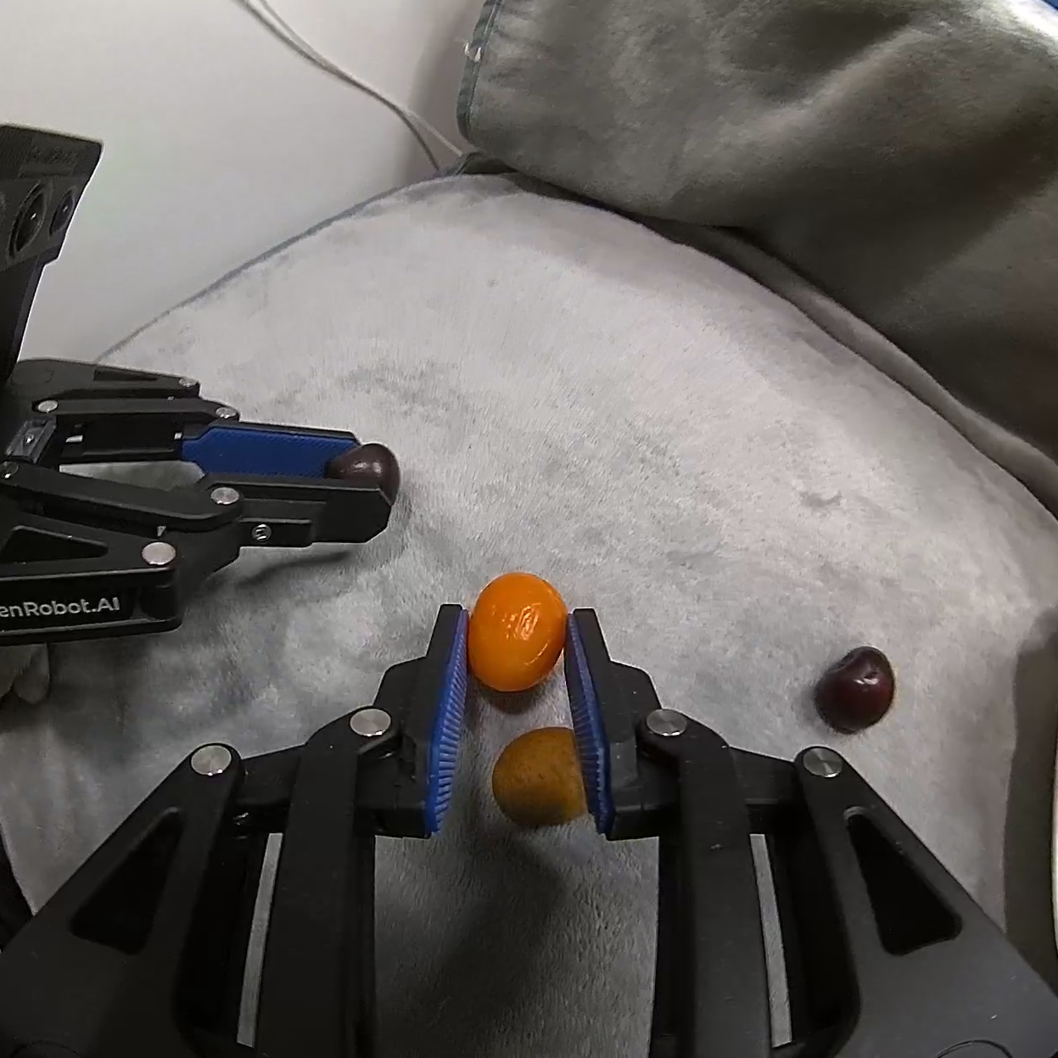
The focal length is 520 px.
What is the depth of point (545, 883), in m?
0.100
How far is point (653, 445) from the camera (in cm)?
17.6
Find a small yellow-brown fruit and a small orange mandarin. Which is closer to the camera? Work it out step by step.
Small yellow-brown fruit: pixel (537, 776), depth ≈ 10.2 cm
Small orange mandarin: pixel (517, 623), depth ≈ 12.2 cm
Depths: 10.2 < 12.2
Closer: small yellow-brown fruit
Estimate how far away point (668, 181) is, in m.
0.232
